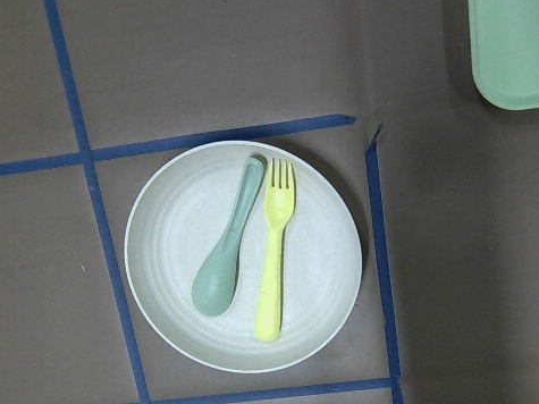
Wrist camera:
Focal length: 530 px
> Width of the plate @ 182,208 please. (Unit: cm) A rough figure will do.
20 cm
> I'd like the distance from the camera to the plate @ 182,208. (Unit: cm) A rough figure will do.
47 cm
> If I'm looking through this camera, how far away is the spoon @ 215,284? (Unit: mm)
468 mm
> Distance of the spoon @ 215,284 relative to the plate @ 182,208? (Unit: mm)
73 mm
